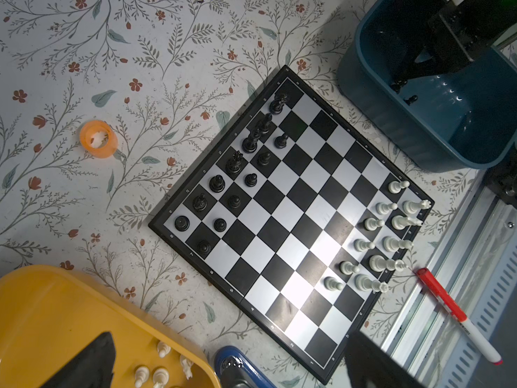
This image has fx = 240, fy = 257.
> Fingertips: closer than 10cm to the board at pixel (x=284, y=244)?
a) Yes b) No
b)
> Fingertips: closer than 40cm to the yellow tray at pixel (x=46, y=310)?
a) No b) Yes
b)
> Fingertips: closer than 20cm to the white chessman at pixel (x=412, y=207)?
a) No b) Yes
a)
